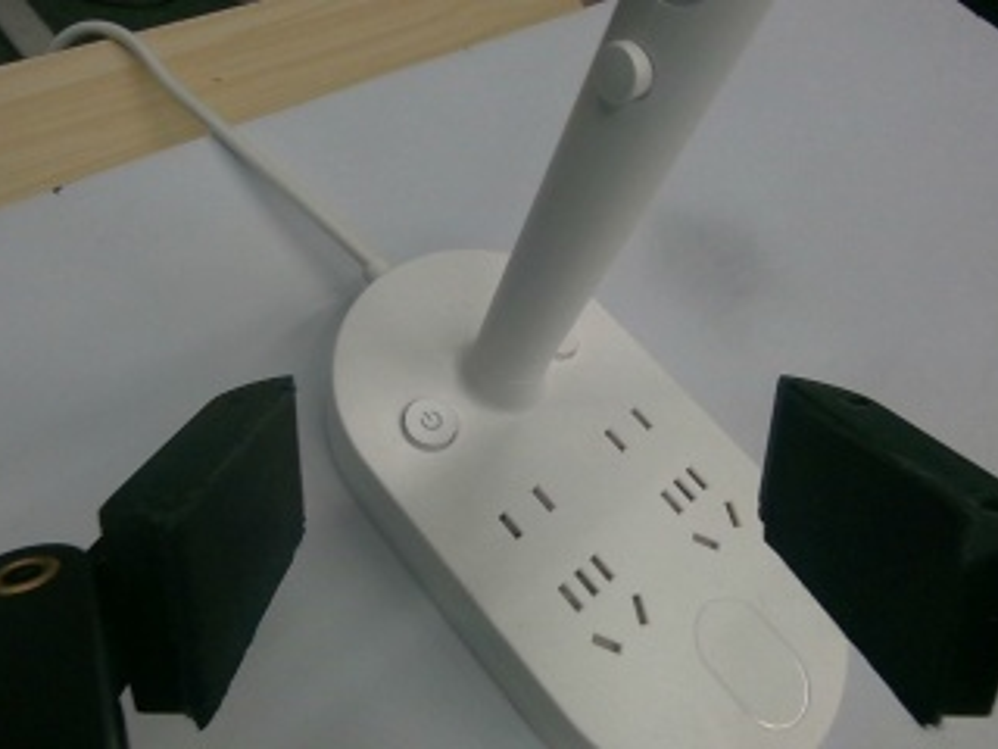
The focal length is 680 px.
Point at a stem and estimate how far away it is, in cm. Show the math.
Location: (591, 201)
Endpoints: (553, 154), (644, 210)
Apparent size = √((644 − 553)² + (210 − 154)²) = 107 px
Real size ≈ 2.1 cm
Depth = focal length × real size / apparent size = 680 × 2.1 / 107 = 13.3 cm
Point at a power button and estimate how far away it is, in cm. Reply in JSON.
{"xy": [431, 422], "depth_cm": 19.1}
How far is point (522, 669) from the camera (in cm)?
17.0
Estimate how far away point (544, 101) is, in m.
0.326
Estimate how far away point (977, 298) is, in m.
0.325
